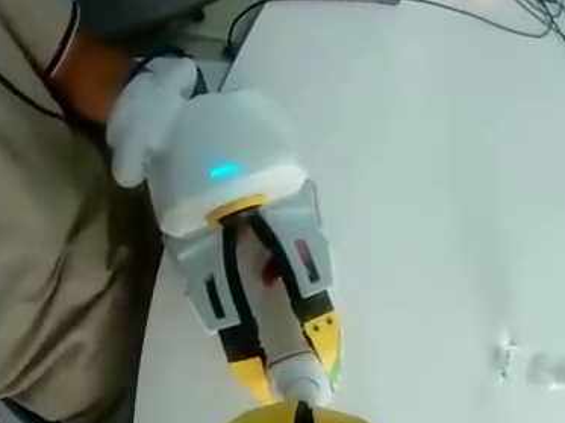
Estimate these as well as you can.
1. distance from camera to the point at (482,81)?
31.0 cm
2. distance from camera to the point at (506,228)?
26.0 cm
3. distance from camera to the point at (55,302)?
21.8 cm
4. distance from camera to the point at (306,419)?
8.5 cm
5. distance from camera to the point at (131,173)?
12.6 cm
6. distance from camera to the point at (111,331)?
24.2 cm
